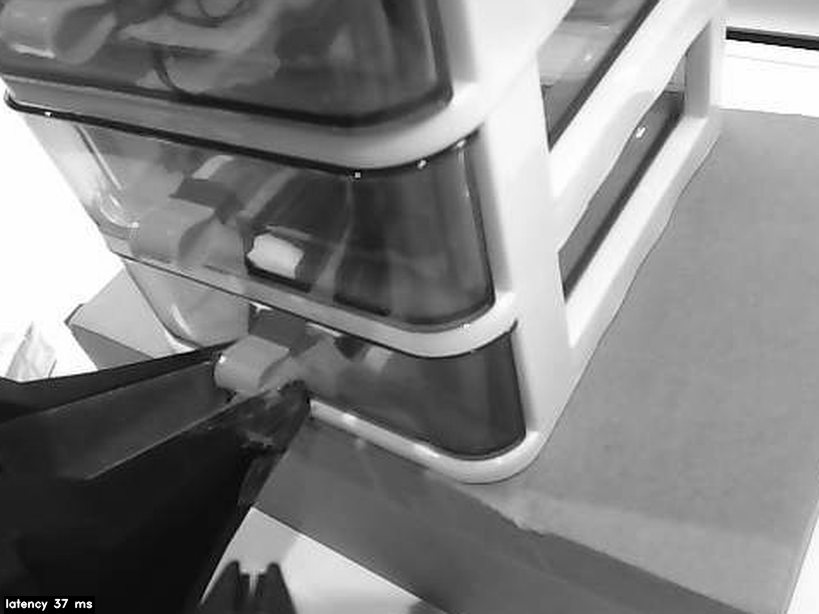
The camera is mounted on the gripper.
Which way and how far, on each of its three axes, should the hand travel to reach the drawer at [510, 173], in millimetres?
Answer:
42 to the right, 23 up and 76 forward
